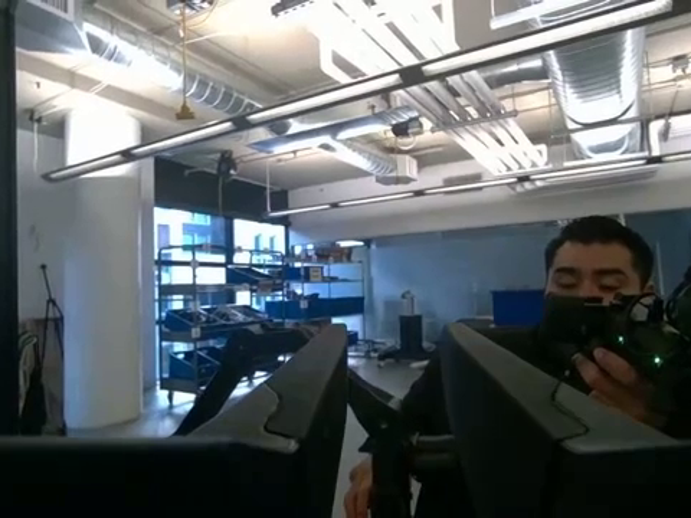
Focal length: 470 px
Looking through the camera, the point at column 197, row 338 is about 4.72 m away.
Seen from the camera, the point at column 87, row 108 lies at a depth of 4.02 m.
The estimated distance from the point at column 320, row 98 to the point at column 87, row 108 is 2.50 m.
Comparing how far the point at column 77, row 228 and the point at column 367, row 307 are from the camera, the nearer is the point at column 77, row 228.
In the depth comparison of the point at column 320, row 98 and the point at column 166, row 98, the closer one is the point at column 320, row 98.
The point at column 77, row 228 and the point at column 367, row 65 are 3.02 m apart.
The distance from the camera to the point at column 367, row 65 is 2.97 m.
